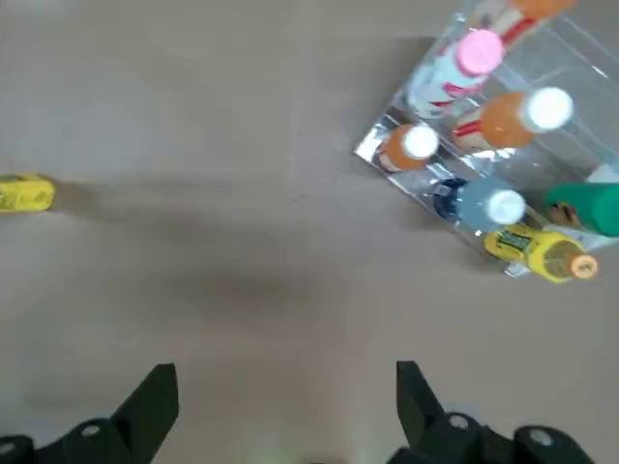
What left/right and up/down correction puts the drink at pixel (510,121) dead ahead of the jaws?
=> 21.1 cm right, then 14.2 cm up
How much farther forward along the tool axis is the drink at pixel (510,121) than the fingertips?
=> Roughly 24.3 cm
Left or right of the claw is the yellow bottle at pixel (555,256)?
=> Right
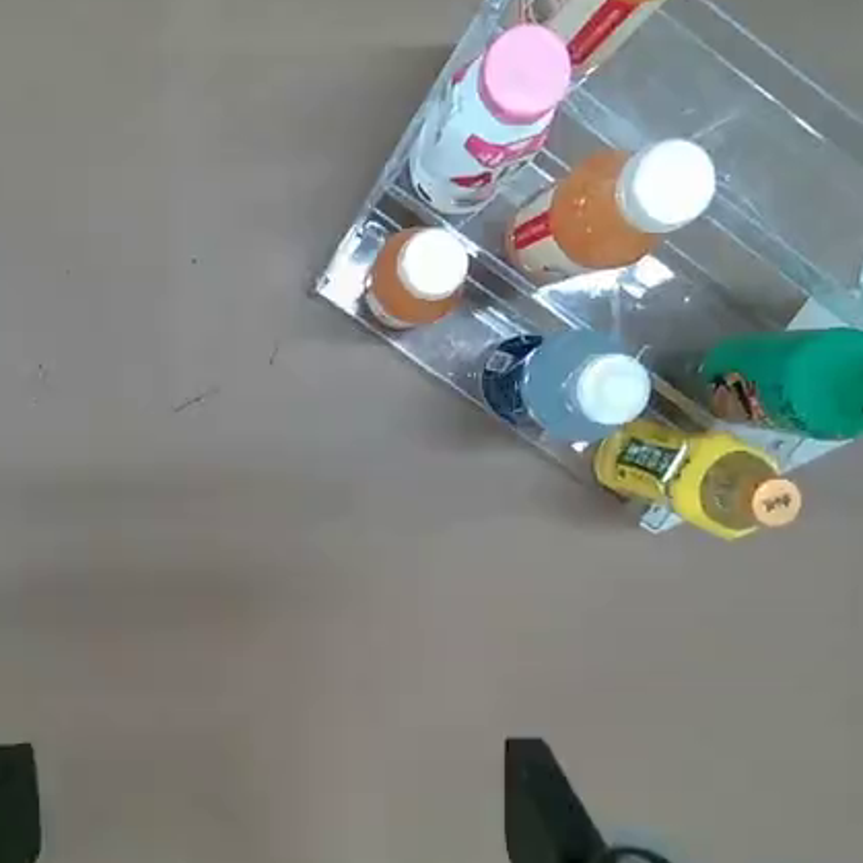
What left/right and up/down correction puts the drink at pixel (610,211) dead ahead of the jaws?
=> 14.8 cm right, then 15.1 cm up
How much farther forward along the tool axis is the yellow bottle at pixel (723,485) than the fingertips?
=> Roughly 33.5 cm
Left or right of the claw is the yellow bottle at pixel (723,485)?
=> Right
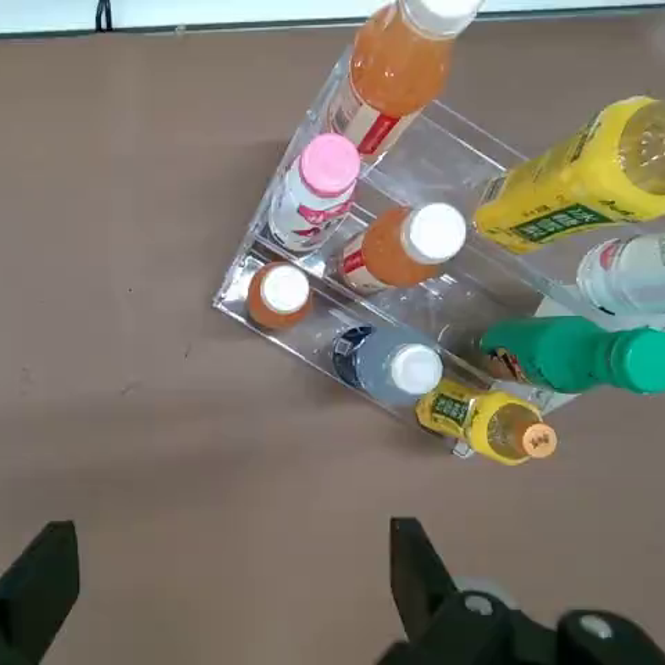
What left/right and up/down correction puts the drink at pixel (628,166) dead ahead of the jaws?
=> 20.5 cm right, then 13.0 cm up
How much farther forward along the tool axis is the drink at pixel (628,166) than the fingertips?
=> Roughly 15.2 cm
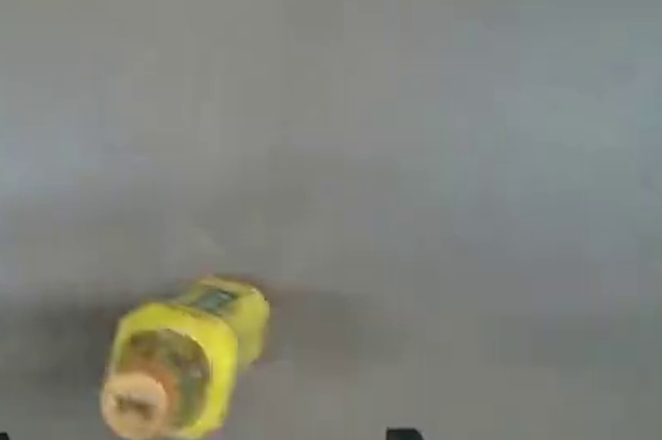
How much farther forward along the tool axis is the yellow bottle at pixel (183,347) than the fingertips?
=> Roughly 14.0 cm
